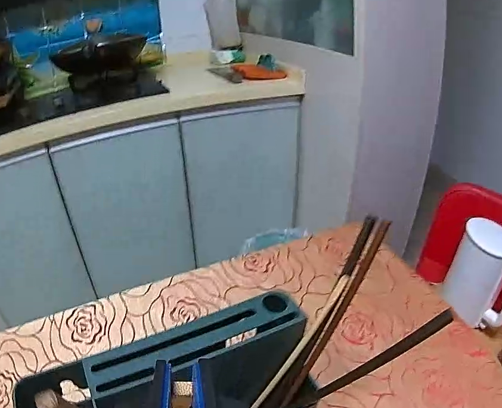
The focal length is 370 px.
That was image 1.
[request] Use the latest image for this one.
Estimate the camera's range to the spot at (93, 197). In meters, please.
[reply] About 0.985m.
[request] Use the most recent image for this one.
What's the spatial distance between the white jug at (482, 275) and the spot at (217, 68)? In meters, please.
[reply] About 1.039m.
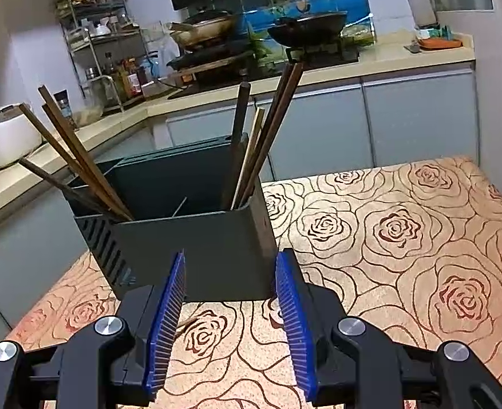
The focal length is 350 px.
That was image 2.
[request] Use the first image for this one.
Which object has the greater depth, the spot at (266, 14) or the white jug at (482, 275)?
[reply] The spot at (266, 14).
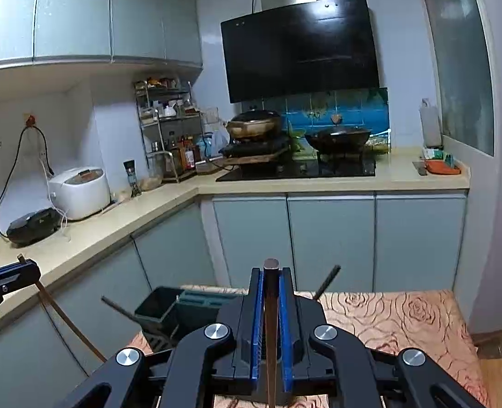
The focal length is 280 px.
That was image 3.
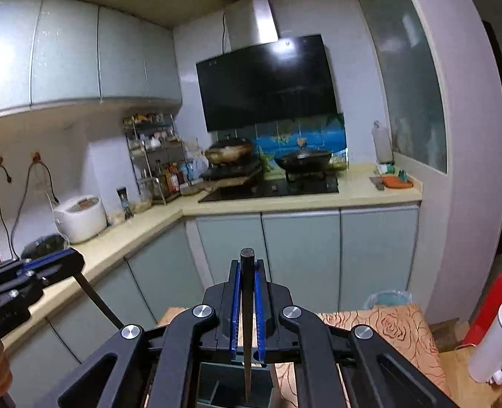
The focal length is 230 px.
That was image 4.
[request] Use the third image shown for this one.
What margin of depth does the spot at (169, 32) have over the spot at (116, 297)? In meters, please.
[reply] About 0.493m.
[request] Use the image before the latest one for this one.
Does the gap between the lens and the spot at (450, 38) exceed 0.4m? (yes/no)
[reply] Yes.
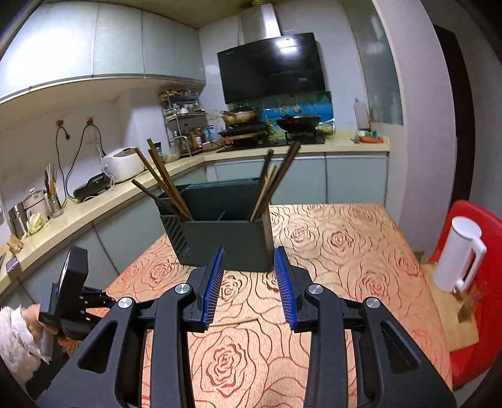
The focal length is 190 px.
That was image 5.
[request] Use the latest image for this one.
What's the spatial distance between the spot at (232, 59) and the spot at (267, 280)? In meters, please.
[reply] About 1.679m.
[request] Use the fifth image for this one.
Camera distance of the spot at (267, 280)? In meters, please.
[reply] About 0.328m.
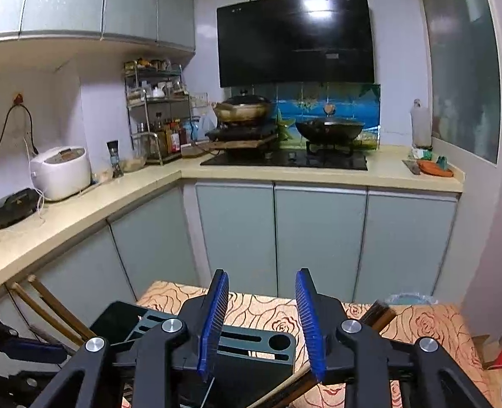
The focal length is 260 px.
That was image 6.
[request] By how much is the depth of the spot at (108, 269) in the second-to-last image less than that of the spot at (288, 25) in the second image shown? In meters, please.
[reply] 0.475m.
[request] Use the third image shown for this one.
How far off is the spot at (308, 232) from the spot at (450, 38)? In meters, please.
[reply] About 1.081m.
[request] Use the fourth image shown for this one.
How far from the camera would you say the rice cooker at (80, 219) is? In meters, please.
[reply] About 0.870m.
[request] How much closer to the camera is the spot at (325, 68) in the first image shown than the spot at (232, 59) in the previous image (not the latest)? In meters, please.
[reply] 0.315m.
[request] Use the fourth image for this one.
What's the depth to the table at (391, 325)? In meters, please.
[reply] About 0.374m.
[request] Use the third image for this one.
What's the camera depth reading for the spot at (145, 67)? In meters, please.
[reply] About 1.322m.
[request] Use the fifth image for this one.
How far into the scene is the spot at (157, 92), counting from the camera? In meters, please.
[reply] About 1.255m.
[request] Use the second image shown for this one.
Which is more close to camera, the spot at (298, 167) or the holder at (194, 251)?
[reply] The holder at (194, 251).
